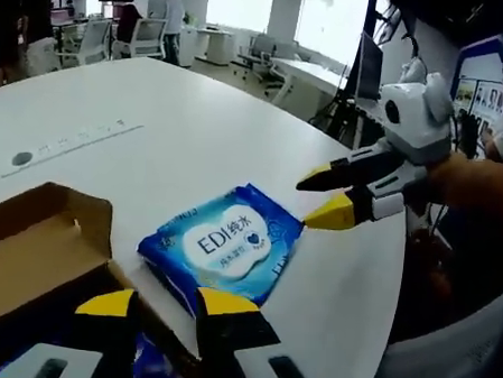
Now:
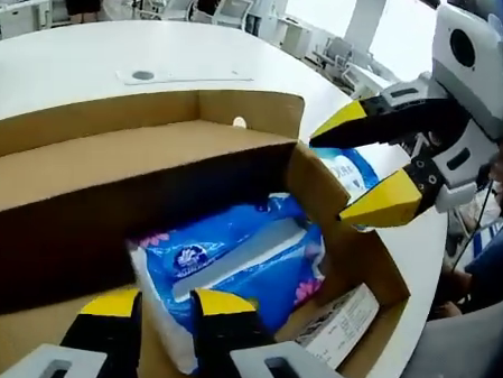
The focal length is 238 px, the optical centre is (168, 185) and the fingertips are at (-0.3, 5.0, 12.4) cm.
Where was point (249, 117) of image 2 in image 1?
[80, 221]
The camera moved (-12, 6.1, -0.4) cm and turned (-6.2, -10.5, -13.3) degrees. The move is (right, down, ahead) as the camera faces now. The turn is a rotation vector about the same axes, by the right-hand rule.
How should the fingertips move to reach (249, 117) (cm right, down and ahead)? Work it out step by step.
In image 1: (80, 221)
Lens distortion: too large to triangulate
Estimated depth ~ 21.3 cm
Right of the camera ~ 7.8 cm
Down from the camera ~ -6.6 cm
From the fingertips = (right, down, depth) - fingertips = (7.8, -6.6, 21.3) - (-0.3, 5.0, 12.4) = (8.1, -11.6, 8.9) cm
Between the fingers? no
